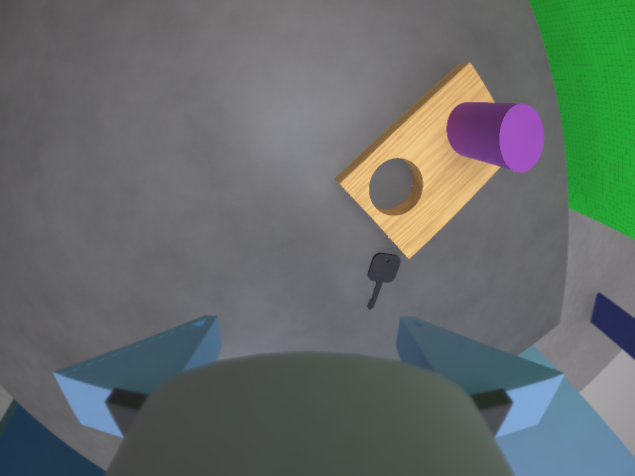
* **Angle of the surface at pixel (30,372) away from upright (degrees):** 90°
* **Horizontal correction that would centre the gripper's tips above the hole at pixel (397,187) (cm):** 8.9cm
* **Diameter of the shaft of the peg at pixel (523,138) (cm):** 4.6cm
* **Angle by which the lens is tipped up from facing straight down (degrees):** 24°
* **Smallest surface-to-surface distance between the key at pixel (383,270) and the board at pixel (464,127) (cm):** 0.5cm
